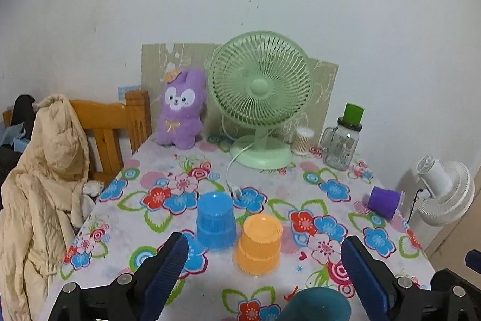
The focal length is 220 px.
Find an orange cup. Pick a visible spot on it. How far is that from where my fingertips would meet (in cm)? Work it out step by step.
Where the fingertips would meet: at (262, 232), depth ≈ 13.1 cm
Orange cup: at (259, 244), depth ≈ 26.6 cm
Ahead = object depth - fingertip depth = 26.6 - 13.1 = 13.5 cm
Right of the fingertips ≈ -0.3 cm
Down from the fingertips ≈ 5.3 cm
Distance = √(ahead² + right² + down²) = √(13.5² + (-0.3)² + 5.3²) = 14.5 cm
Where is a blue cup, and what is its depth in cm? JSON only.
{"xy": [215, 221], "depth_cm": 29.4}
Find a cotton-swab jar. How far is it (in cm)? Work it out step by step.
Pixel: (303, 140)
Opposite edges: (299, 155), (307, 127)
Apparent span = √((307 - 299)² + (155 - 127)²) = 29 px
Physical span ≈ 8.7 cm
Depth = focal length · physical span / apparent span = 220 · 8.7 / 29 = 66.0 cm
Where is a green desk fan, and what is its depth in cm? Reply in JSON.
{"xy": [260, 96], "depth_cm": 40.7}
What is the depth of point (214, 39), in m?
0.51
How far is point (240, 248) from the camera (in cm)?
29.1
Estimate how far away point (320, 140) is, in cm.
70.5
